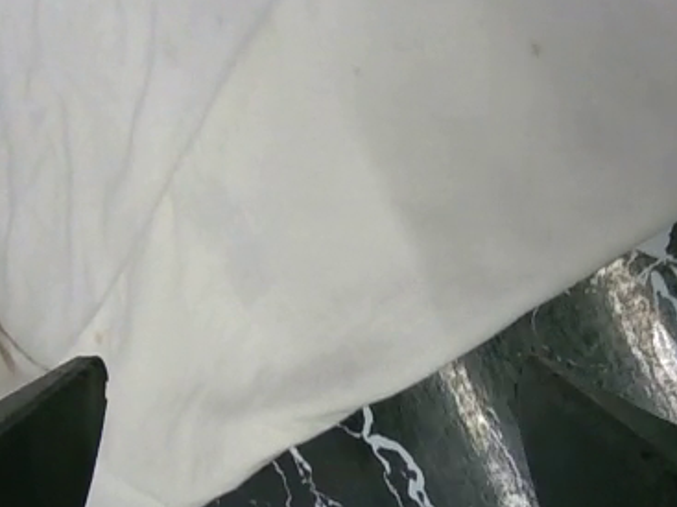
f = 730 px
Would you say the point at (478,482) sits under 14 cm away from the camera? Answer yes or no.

No

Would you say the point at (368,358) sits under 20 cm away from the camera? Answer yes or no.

No

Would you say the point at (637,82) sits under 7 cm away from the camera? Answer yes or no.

No

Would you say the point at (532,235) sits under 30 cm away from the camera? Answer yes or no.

Yes

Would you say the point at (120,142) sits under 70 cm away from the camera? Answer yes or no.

Yes

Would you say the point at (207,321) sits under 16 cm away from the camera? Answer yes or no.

No

